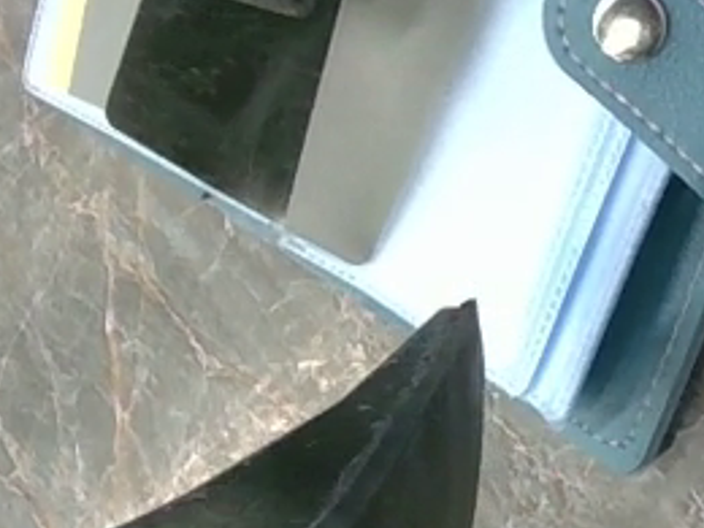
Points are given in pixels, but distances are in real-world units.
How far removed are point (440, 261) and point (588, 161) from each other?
32mm

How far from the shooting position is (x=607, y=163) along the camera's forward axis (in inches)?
6.18

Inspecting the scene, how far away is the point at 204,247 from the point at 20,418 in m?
0.071

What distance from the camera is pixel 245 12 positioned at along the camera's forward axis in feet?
0.649

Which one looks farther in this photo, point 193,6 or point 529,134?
point 193,6

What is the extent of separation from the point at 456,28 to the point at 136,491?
0.415ft

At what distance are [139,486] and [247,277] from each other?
0.054 m

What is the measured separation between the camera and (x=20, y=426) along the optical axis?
27.9 centimetres

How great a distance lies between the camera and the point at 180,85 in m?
0.208

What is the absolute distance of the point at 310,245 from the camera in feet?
0.655

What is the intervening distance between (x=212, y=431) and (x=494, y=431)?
66 mm

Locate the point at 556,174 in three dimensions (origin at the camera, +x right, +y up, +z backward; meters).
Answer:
(0.029, 0.013, -0.163)

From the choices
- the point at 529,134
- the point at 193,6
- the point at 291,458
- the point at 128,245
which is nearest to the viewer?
the point at 291,458

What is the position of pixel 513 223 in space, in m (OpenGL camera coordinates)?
(0.024, 0.006, -0.169)

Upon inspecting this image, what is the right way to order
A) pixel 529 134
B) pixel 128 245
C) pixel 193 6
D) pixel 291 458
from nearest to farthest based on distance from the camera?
pixel 291 458 → pixel 529 134 → pixel 193 6 → pixel 128 245

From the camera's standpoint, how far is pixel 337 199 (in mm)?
193

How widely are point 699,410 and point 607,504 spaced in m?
0.023

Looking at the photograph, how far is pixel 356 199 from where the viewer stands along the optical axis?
191mm

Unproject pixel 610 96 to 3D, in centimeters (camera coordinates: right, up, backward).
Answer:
(3.3, 2.2, -14.7)

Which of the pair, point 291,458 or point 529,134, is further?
point 529,134

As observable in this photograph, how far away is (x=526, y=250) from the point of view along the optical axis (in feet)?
0.547

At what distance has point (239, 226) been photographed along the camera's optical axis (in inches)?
8.97
